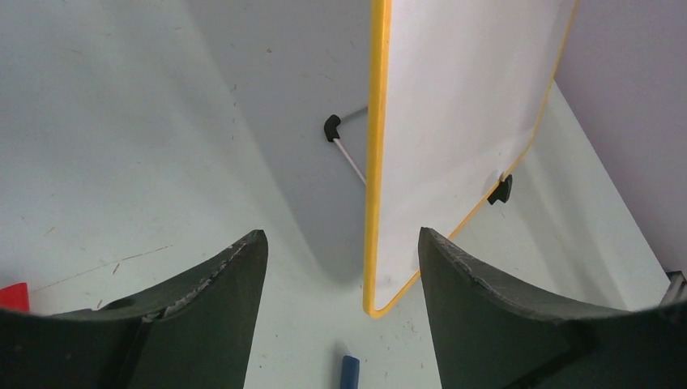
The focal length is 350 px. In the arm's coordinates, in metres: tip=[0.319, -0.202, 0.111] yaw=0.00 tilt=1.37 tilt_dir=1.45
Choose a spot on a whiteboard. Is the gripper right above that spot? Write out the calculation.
Whiteboard: pixel (466, 54)
Going straight down, the gripper lands at: (262, 286)
Gap right in the picture ≈ 0.059 m
Gap up in the picture ≈ 0.108 m
Picture right, in the arm's axes = (cos(yaw), sin(yaw)) = (cos(0.00), sin(0.00)) = (1.000, 0.000)
Picture up, in the arm's axes = (-sin(yaw), cos(yaw)) = (0.000, 1.000)
Move = gap right · picture right + gap up · picture up = 0.059 · (1.000, 0.000) + 0.108 · (0.000, 1.000) = (0.059, 0.108) m
New position = tip + move = (0.319, -0.202) + (0.059, 0.108) = (0.378, -0.094) m
Distance to move = √(0.059² + 0.108²) = 0.123 m
Lined up (within 0.02 m)? 0.123 ≥ 0.02, so no
